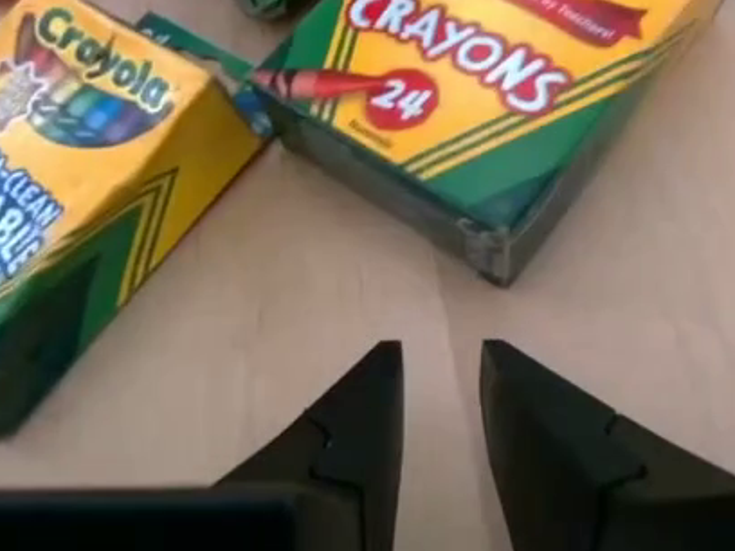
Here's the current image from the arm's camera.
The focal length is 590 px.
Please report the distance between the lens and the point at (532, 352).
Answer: Close to 12.4 cm.
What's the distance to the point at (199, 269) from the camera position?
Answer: Close to 15.0 cm.
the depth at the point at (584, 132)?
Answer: 11.2 cm or so.
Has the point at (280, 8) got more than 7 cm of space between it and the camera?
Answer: yep
